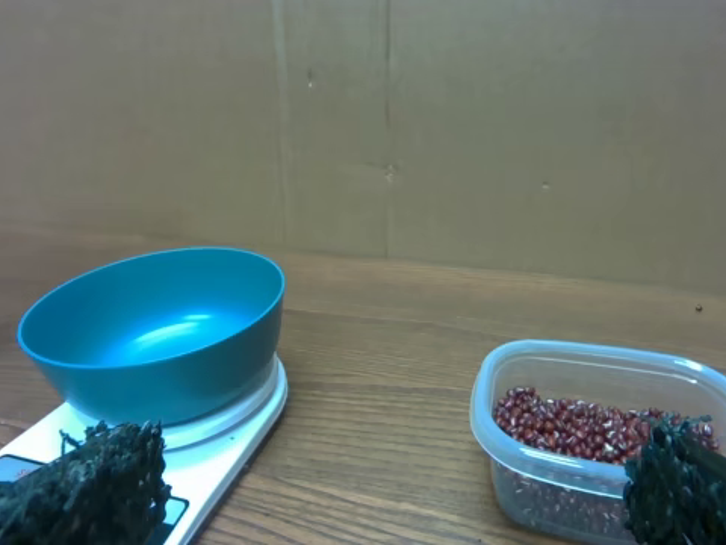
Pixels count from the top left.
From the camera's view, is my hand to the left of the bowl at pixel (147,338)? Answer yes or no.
No
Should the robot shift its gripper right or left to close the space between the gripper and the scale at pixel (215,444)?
left
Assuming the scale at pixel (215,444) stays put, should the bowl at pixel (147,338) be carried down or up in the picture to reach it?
down
